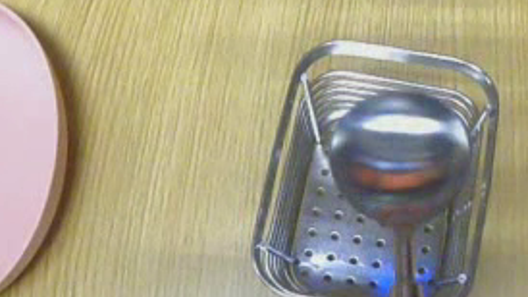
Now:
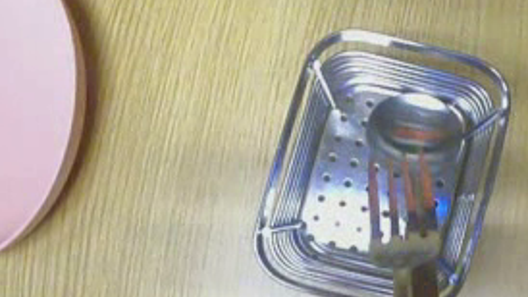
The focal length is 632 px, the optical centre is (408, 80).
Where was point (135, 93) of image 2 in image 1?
[118, 140]
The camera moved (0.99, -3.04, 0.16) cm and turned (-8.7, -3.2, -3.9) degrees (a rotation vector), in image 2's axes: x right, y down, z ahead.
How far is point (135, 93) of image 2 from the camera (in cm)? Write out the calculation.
Match in image 1: (118, 140)
Lens distortion: too large to triangulate
Estimated depth ≈ 31.4 cm
